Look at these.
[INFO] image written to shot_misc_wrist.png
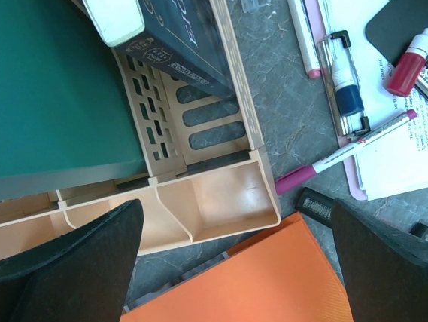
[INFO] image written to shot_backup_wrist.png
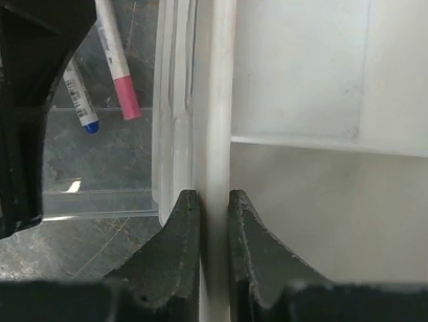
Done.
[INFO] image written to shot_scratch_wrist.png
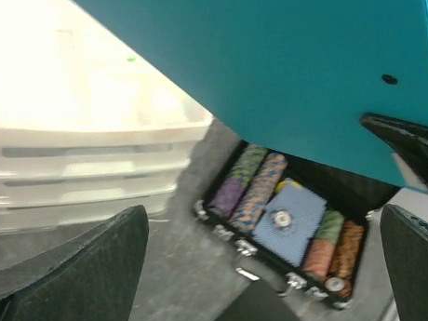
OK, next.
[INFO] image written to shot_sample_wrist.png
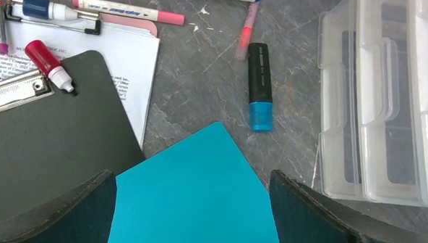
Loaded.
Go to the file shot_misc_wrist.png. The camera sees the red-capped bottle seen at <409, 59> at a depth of 26.4 cm.
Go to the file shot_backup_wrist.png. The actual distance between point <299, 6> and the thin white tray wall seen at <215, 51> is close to 7.2 cm.
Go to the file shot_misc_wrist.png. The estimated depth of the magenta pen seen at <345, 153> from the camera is 28.8 cm.
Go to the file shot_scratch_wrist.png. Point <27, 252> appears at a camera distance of 55.8 cm.
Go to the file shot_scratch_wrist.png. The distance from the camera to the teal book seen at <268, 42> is 23.0 cm.
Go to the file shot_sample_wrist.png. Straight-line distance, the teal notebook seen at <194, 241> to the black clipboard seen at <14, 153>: 19.8 cm.
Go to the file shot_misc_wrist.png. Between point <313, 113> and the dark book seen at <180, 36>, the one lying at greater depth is point <313, 113>.
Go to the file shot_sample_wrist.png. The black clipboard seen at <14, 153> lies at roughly 29.6 cm from the camera.
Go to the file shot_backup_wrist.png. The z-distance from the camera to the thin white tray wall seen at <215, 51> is 12.8 cm.
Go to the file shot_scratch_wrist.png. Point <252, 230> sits 64.9 cm from the camera.
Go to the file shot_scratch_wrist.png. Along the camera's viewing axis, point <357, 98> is 23.2 cm out.
